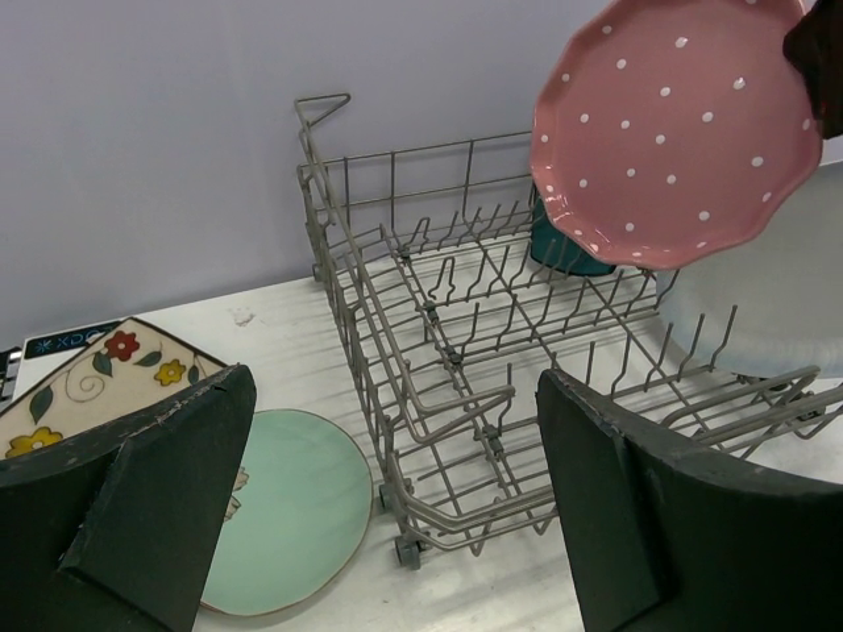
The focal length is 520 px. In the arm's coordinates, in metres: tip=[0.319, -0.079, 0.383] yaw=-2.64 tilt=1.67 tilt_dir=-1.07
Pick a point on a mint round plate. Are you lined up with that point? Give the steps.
Mint round plate: at (299, 507)
Where the gripper would land if lowered straight down: below the image
Offset right in the image ≈ -0.093 m
Offset up in the image ≈ 0.130 m
Image right, in the arm's axes = (cos(yaw), sin(yaw)) = (cos(-2.64), sin(-2.64)) = (-0.877, -0.481)
Image up, in the arm's axes = (-sin(yaw), cos(yaw)) = (0.481, -0.877)
Move = offset right * image right + offset up * image up = -0.093 * (-0.877, -0.481) + 0.130 * (0.481, -0.877) = (0.144, -0.069) m
Target = tip + move = (0.319, -0.079) + (0.144, -0.069) = (0.463, -0.148) m
Length of the move = sqrt(0.144^2 + (-0.069)^2) = 0.160 m
Lined up (within 0.02 m)? 0.160 >= 0.02, so no
